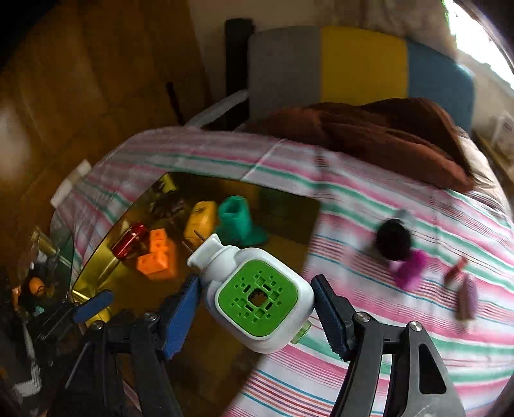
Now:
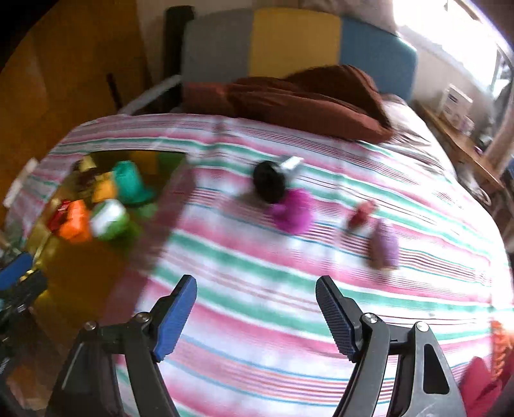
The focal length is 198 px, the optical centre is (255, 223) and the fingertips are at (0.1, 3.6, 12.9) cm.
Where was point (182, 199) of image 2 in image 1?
[309, 249]
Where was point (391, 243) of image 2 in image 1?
[473, 297]
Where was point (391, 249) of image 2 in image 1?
[472, 303]
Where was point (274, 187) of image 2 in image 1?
[398, 246]
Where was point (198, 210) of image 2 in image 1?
[327, 265]
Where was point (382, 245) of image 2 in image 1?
[468, 299]
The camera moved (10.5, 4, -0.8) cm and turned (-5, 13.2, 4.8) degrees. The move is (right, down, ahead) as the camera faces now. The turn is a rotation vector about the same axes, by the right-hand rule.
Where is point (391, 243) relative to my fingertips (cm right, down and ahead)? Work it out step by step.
Match in image 1: (473, 297)
Lens distortion: too large to triangulate
Depth ≈ 20.5 cm
Right of the camera ≈ 17.0 cm
Down from the camera ≈ 2.4 cm
From the fingertips = (right, down, depth) − fingertips = (17.0, 2.4, 20.5) − (0.1, 3.6, 12.9) = (16.9, -1.2, 7.6) cm
Would closing now pinch that exact spot? no
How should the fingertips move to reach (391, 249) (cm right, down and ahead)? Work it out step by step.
Match in image 1: (472, 303)
Lens distortion: too large to triangulate
Depth ≈ 20.2 cm
Right of the camera ≈ 16.8 cm
Down from the camera ≈ 3.1 cm
From the fingertips = (right, down, depth) − fingertips = (16.8, 3.1, 20.2) − (0.1, 3.6, 12.9) = (16.7, -0.5, 7.3) cm
Would closing now pinch that exact spot? no
